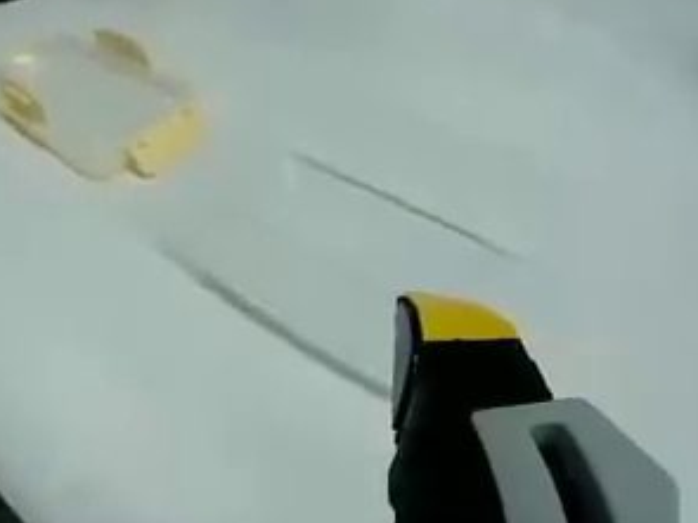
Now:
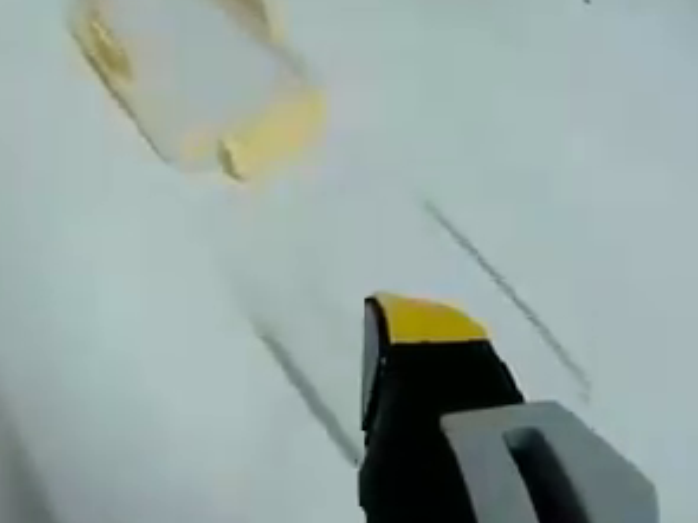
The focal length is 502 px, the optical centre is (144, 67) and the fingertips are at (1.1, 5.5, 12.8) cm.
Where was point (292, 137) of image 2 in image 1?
[188, 138]
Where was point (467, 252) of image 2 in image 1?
[387, 200]
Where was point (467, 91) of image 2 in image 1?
[332, 78]
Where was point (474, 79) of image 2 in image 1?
[337, 68]
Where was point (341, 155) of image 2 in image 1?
[231, 143]
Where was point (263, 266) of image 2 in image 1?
[186, 231]
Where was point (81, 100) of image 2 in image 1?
[2, 148]
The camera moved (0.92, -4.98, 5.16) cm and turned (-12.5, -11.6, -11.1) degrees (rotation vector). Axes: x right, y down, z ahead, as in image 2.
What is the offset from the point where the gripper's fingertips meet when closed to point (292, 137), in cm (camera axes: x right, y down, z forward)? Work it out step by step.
Match in image 1: (188, 138)
Lens distortion: small
Corrected for the turn = (188, 138) rotated by (12.5, 11.6, 11.1) degrees = (288, 46)
Shift in y = 46 - 137 = -91 px
Pixels from centre = 46 - 67 = -21 px
Depth = (focal length * move down - pixels from centre * move ahead) / shift = (502 * (-4.98) - (-21) * 5.16) / (-91) = (-2499.96 - (-108.36)) / (-91) = -2391.6 / (-91) = 26.3 cm
Right of the camera ~ 8.0 cm
Down from the camera ~ 3.8 cm
Offset = (right, down, depth) - fingertips = (8.0, 3.8, 26.3) - (1.1, 5.5, 12.8) = (6.9, -1.7, 13.5) cm
Would closing now pinch that exact spot? no
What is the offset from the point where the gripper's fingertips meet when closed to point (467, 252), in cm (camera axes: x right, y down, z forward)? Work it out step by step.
Match in image 1: (387, 200)
Lens distortion: too large to triangulate
Depth by eye ~ 19.4 cm
Right of the camera ~ 15.6 cm
Down from the camera ~ 9.0 cm
Offset = (right, down, depth) - fingertips = (15.6, 9.0, 19.4) - (1.1, 5.5, 12.8) = (14.5, 3.5, 6.6) cm
Would closing now pinch that exact spot? no
